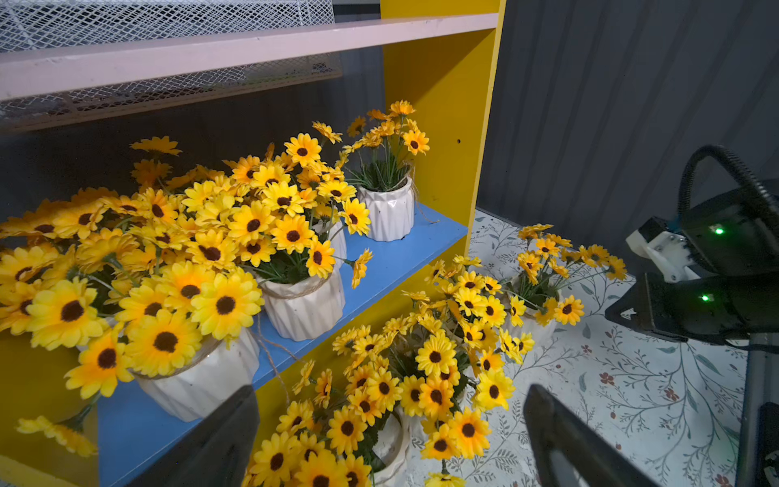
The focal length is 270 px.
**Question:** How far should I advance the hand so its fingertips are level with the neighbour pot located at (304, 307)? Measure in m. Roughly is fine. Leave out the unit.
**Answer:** 0.16

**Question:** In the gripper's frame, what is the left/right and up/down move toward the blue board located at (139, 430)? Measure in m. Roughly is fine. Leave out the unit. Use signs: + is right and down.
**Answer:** -0.23, +0.17

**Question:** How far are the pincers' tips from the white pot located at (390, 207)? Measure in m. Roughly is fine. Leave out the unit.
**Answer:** 0.32

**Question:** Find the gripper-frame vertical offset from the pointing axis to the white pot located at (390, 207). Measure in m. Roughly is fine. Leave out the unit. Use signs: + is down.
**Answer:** +0.05

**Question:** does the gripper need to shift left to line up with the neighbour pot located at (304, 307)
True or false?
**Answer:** True.

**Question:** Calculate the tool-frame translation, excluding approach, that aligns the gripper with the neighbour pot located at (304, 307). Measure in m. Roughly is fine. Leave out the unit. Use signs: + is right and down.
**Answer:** -0.09, +0.09

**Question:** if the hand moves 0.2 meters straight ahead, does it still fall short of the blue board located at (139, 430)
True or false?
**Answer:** False.

